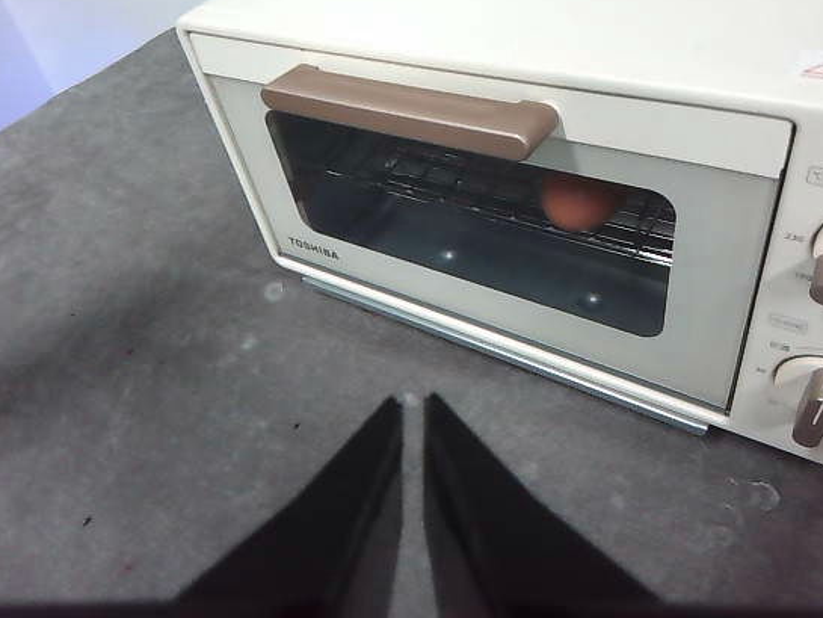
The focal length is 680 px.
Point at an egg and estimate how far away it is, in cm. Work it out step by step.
Pixel: (580, 203)
Edge pixels: (541, 196), (615, 212)
Apparent span = √((615 - 541)² + (212 - 196)²) = 76 px
Real span ≈ 3.8 cm
Depth = focal length × real span / apparent span = 680 × 3.8 / 76 = 34.0 cm
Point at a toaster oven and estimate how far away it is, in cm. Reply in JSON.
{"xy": [564, 133], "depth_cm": 26.7}
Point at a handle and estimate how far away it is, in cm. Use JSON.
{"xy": [506, 130], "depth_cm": 25.1}
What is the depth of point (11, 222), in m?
0.609
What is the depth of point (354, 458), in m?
0.096
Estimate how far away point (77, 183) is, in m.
0.641
